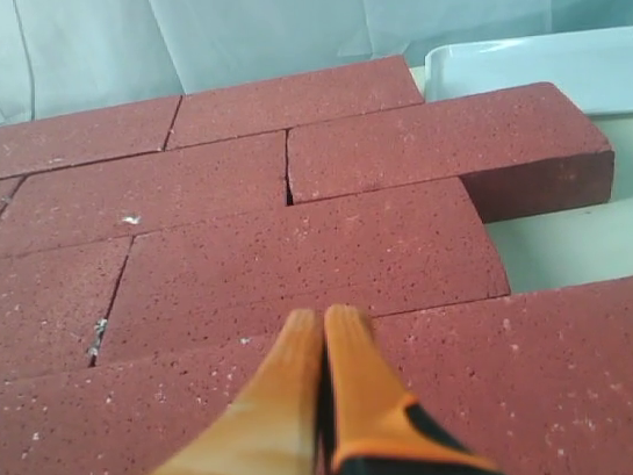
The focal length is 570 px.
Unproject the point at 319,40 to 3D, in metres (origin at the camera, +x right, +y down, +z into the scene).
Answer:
(0.004, -0.247, 0.704)

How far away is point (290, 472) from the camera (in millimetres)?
66

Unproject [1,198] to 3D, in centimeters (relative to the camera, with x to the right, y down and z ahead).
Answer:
(-27.0, -3.5, 50.2)

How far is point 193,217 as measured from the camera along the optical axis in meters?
0.426

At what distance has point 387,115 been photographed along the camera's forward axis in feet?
1.610

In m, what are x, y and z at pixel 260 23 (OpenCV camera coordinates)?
(-0.068, -0.261, 0.687)

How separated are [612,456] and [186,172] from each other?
360mm

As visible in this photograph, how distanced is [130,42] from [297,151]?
348 millimetres

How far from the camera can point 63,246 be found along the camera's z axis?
428 mm

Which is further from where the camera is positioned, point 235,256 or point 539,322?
point 235,256

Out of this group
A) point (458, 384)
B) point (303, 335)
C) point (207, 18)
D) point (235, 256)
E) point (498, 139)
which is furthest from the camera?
point (207, 18)

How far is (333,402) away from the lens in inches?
3.61

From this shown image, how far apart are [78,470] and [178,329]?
0.087 metres

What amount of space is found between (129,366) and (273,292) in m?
0.088

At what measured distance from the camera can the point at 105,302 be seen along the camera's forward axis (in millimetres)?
370

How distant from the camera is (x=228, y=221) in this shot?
41.2 cm

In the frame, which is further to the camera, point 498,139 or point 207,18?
point 207,18

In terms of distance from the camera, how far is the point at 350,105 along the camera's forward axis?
519 mm

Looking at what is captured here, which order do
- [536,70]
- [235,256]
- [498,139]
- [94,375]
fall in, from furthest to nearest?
[536,70]
[498,139]
[235,256]
[94,375]

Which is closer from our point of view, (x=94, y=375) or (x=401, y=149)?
(x=94, y=375)

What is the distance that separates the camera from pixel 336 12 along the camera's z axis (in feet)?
2.243

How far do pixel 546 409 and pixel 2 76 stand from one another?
0.722 m

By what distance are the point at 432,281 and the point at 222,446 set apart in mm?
270
